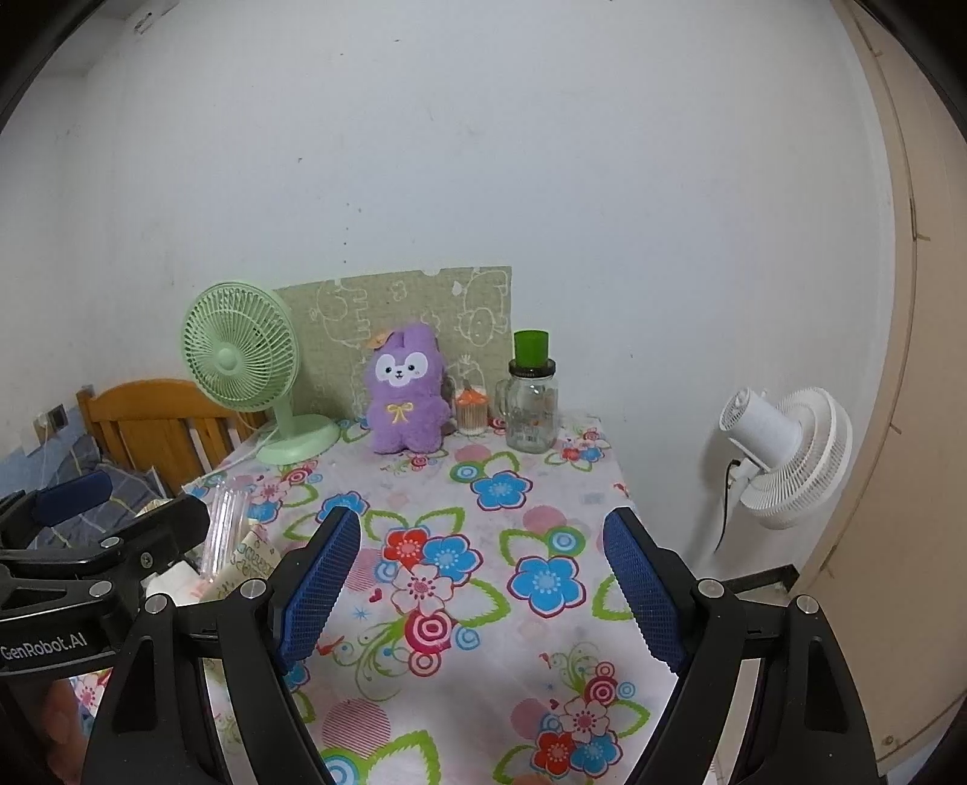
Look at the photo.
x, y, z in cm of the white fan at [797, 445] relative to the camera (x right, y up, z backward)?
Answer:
(57.1, -5.8, -48.8)
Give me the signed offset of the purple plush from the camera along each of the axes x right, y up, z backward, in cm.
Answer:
(-11.5, 0.2, -58.6)
